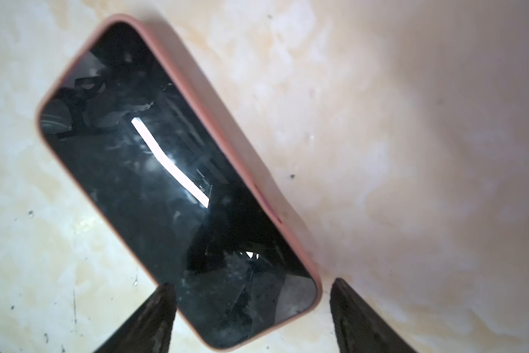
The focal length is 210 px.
the pink-cased dark-screened phone @ (132, 121) in-plane end effector correction (m)	0.05 left, 0.07 up
